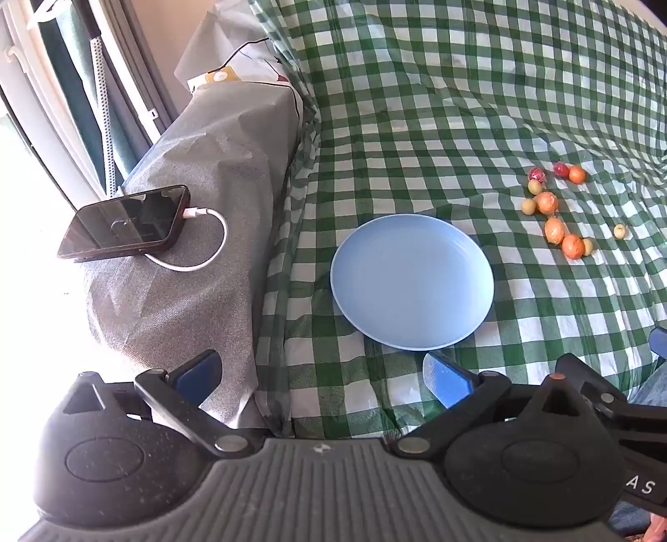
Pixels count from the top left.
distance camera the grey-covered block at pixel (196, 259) Roughly 254 millimeters from the viewpoint.
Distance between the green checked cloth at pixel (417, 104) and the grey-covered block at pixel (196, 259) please I'd say 549 millimeters.
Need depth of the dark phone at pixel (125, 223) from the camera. Roughly 249 millimeters.
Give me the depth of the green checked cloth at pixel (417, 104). I'd say 554 millimeters.
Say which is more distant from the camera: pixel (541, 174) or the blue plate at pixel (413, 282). Pixel (541, 174) is further.
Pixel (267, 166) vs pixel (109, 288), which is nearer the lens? Pixel (109, 288) is closer to the camera.
